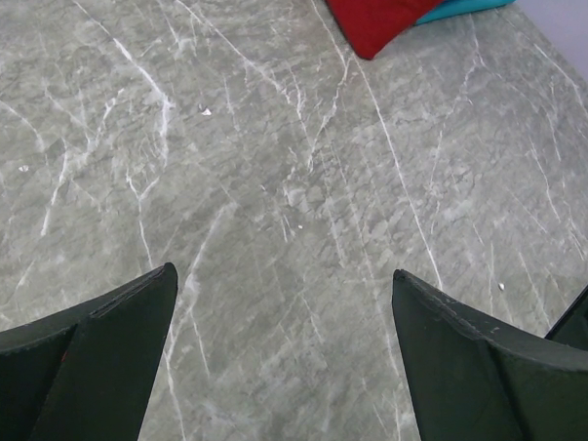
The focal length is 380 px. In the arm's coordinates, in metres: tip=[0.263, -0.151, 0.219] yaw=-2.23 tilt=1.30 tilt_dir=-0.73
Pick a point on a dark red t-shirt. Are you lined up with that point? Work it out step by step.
Dark red t-shirt: at (377, 15)
Where the gripper would land if lowered straight down: (227, 342)
Error right in the image: about 0.145 m
Error up in the image: about 0.397 m
Image right, in the arm's axes = (cos(yaw), sin(yaw)) = (cos(-2.23), sin(-2.23)) = (-0.612, -0.790)
Image up, in the arm's axes = (-sin(yaw), cos(yaw)) = (0.790, -0.612)
Move = error right * image right + error up * image up = 0.145 * (-0.612, -0.790) + 0.397 * (0.790, -0.612) = (0.225, -0.358) m
New position = tip + move = (0.263, -0.151) + (0.225, -0.358) = (0.488, -0.509) m
Length of the move = sqrt(0.225^2 + (-0.358)^2) = 0.423 m
Lined up (within 0.02 m)? 0.423 >= 0.02, so no
